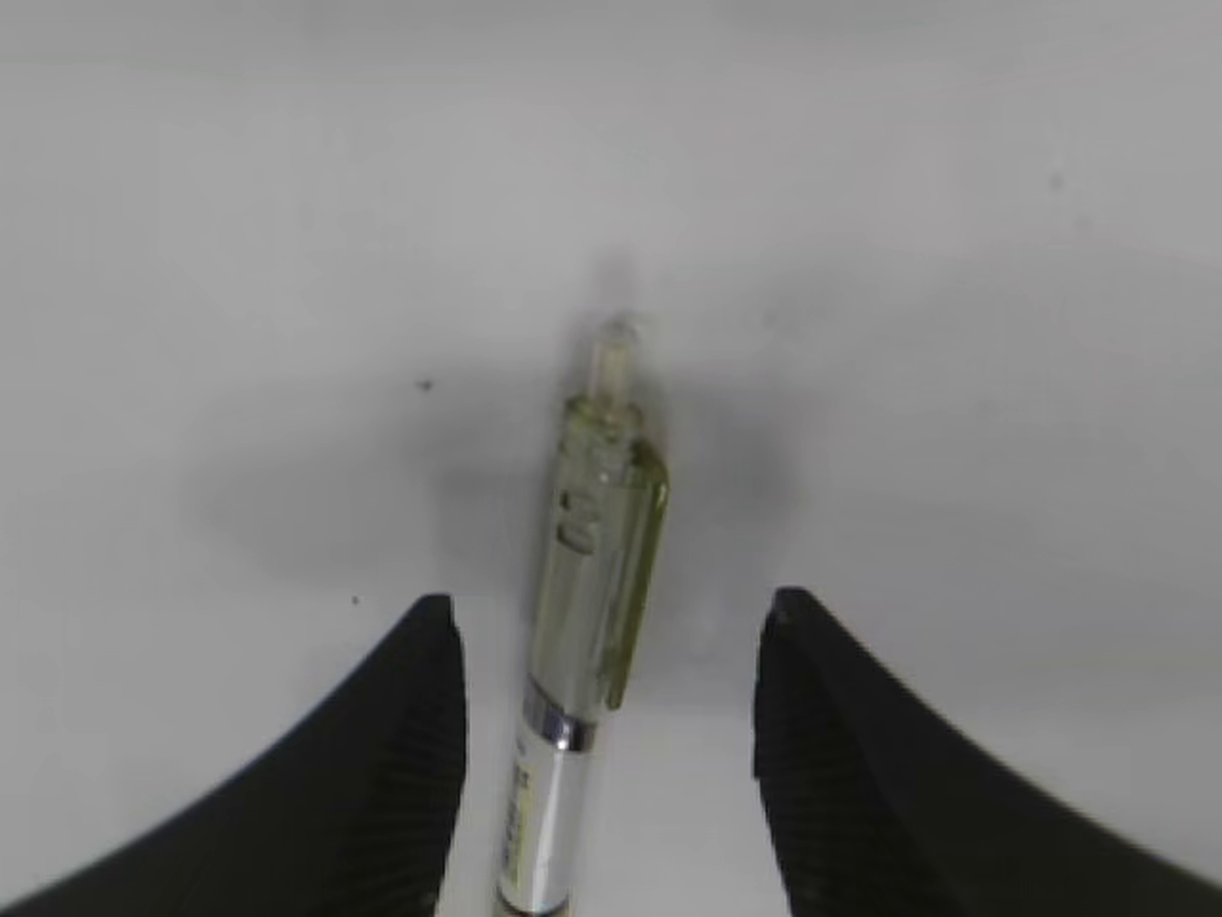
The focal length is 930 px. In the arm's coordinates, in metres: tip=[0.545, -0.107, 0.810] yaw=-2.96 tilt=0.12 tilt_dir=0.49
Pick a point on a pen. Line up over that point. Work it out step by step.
Pen: pixel (602, 518)
Spot straight below the gripper: (611, 573)
Offset right in the picture ~ -0.001 m
Offset up in the picture ~ 0.009 m
Picture right, in the arm's axes = (cos(yaw), sin(yaw)) = (cos(-2.96), sin(-2.96)) = (-0.984, -0.181)
Picture up, in the arm's axes = (-sin(yaw), cos(yaw)) = (0.181, -0.984)
Move = offset right * picture right + offset up * picture up = -0.001 * (-0.984, -0.181) + 0.009 * (0.181, -0.984) = (0.003, -0.009) m
Target = tip + move = (0.545, -0.107) + (0.003, -0.009) = (0.548, -0.116) m
Length of the move = sqrt(0.003**2 + (-0.009)**2) = 0.009 m
Lined up before moving (within 0.02 m)? 0.009 < 0.02, so yes
